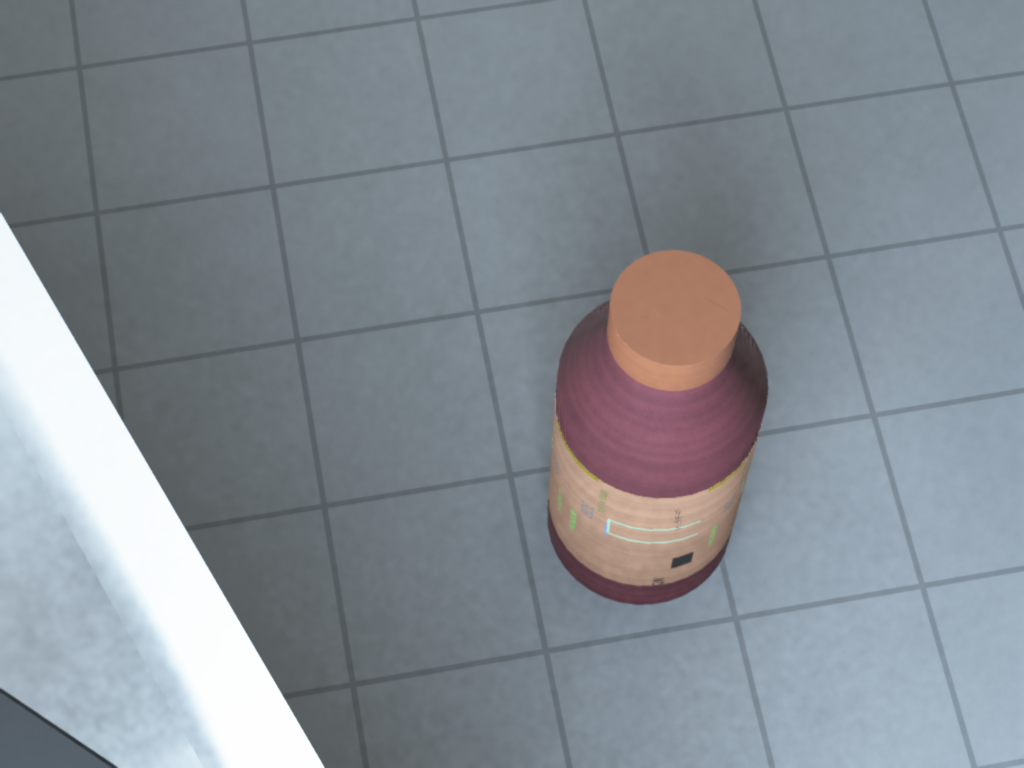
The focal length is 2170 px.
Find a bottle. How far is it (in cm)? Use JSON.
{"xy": [654, 431], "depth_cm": 51.1}
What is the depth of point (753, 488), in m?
0.613
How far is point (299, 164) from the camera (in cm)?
65.8
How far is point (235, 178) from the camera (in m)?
0.656
